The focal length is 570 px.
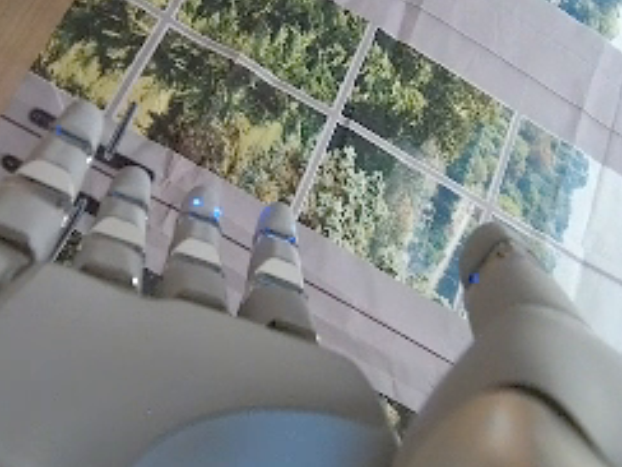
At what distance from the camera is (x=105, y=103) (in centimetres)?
52.6

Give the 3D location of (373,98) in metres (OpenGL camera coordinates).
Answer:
(0.067, 0.139, -0.613)

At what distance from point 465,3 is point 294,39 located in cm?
22.4

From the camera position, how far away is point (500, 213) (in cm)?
63.9

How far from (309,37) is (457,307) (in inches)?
12.14

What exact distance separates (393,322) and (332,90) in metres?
0.231

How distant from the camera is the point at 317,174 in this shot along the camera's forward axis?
57.9 cm

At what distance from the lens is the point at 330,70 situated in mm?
602

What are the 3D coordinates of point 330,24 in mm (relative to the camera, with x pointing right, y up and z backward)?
(20, 216, -611)

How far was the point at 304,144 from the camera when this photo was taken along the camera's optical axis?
58.1cm

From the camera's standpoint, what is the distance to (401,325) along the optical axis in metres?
0.588

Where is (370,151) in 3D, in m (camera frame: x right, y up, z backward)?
(0.062, 0.083, -0.603)

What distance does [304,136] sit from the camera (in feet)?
1.909

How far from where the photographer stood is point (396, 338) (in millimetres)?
584

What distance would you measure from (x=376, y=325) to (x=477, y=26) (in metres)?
0.350

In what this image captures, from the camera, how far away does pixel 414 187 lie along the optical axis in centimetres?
61.2
